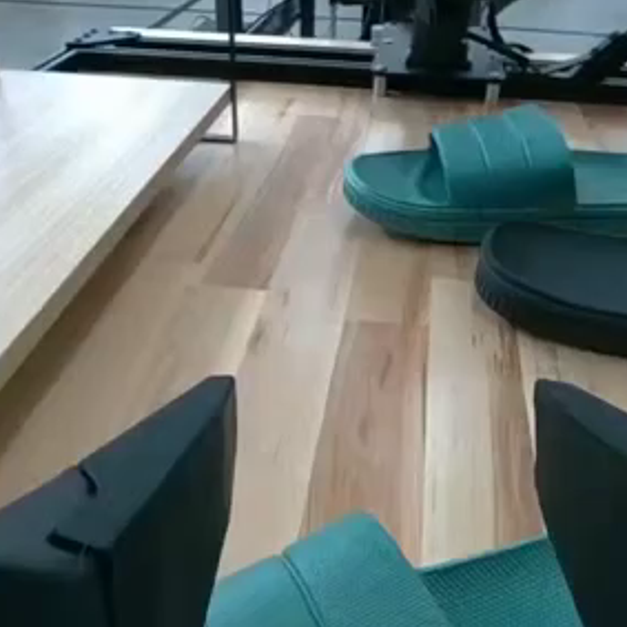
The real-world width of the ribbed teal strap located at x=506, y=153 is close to 80 mm.
